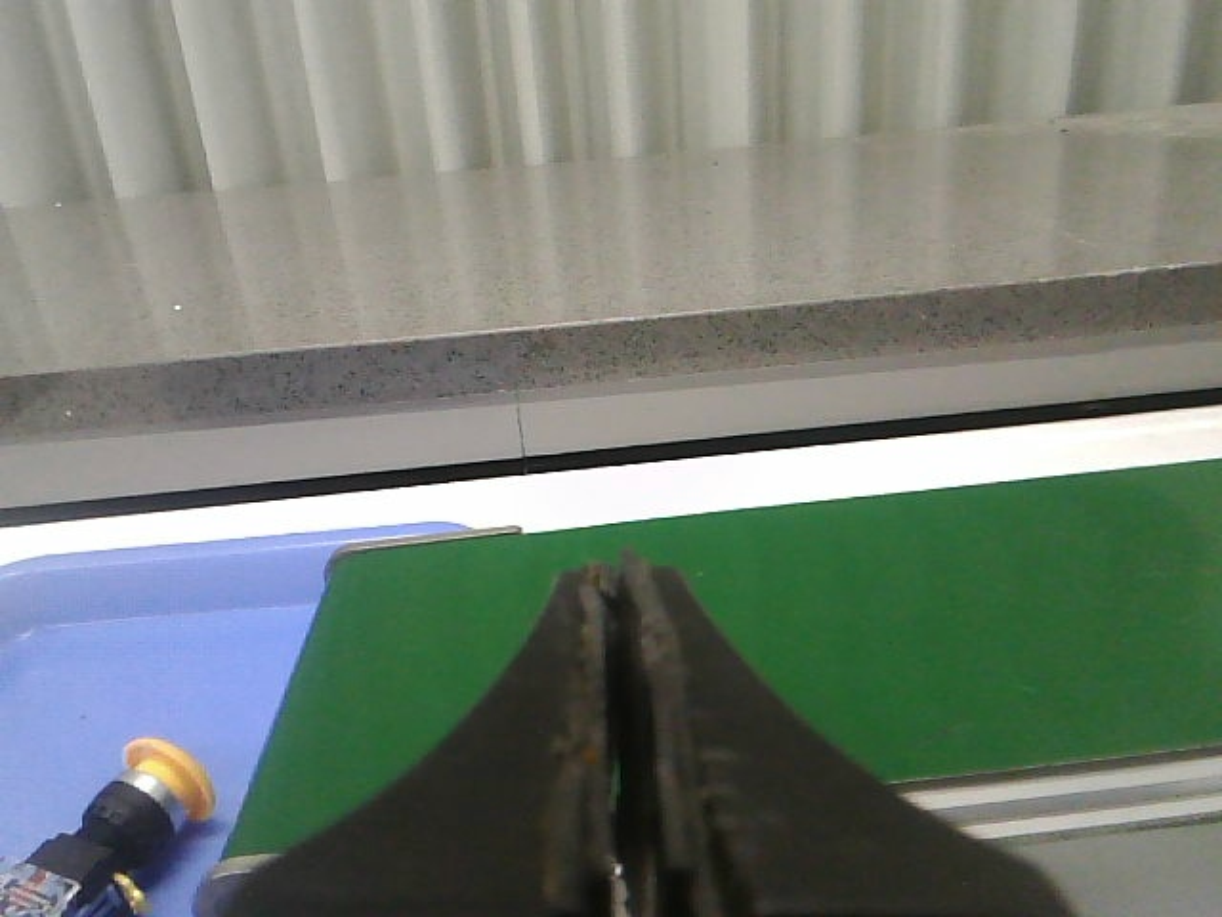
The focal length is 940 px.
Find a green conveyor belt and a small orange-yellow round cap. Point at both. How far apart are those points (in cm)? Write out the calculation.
Green conveyor belt: at (1028, 621), depth ≈ 30.2 cm
Small orange-yellow round cap: at (155, 755), depth ≈ 32.7 cm
Difference in the image plane ≈ 29.4 cm
Depth difference = 32.7 - 30.2 = 2.5 cm
Total distance = sqrt(difference in the image plane^2 + depth difference^2) = sqrt(29.4^2 + 2.5^2) = 29.5 cm
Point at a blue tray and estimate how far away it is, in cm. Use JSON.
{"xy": [172, 640], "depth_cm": 43.2}
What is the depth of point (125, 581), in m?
0.445
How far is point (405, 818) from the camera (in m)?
0.060
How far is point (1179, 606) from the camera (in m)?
0.302
